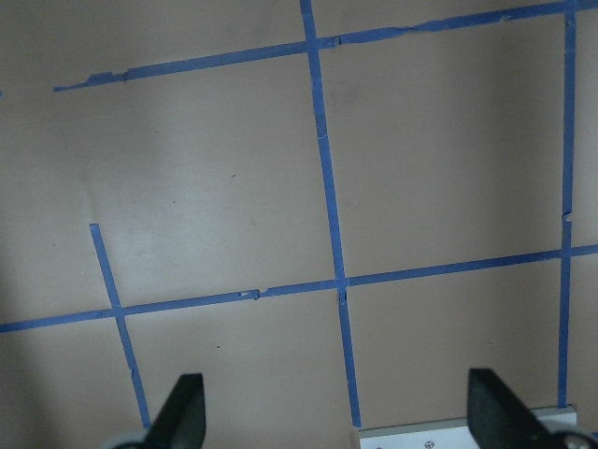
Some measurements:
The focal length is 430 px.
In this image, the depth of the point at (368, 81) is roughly 0.412 metres.
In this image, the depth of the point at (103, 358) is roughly 0.492 metres.
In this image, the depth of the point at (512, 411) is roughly 0.117 metres.
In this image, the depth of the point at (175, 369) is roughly 0.495 metres.
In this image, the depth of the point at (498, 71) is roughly 0.409 metres.
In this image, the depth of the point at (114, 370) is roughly 0.496 metres.
